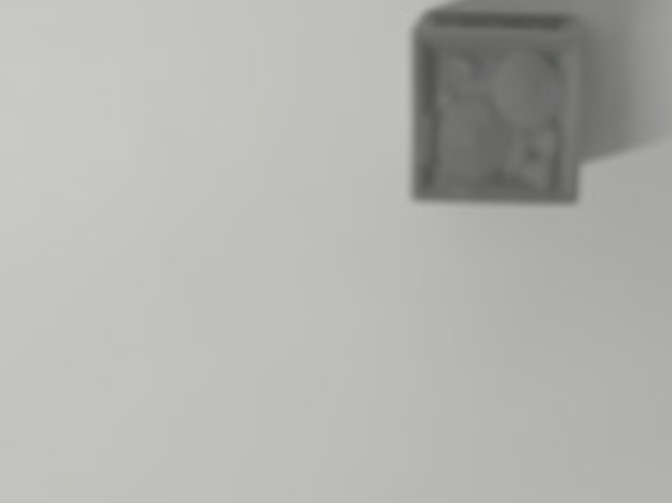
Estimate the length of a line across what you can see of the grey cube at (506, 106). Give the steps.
Physical size ≈ 5.1 cm
Edges: (415, 104), (579, 108)
Size in pixels = sqrt((579 - 415)^2 + (108 - 104)^2) = 164 px
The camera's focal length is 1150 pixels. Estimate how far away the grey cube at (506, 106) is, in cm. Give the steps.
Depth = focal length * physical size / size in pixels = 1150 * 5.1 / 164 = 35.8 cm
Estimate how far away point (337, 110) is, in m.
0.409
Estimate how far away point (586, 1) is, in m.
0.398
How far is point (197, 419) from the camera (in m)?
0.442
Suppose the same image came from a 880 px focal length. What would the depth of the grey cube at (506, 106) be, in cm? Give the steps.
Depth = focal length * physical size / size in pixels = 880 * 5.1 / 164 = 27.4 cm
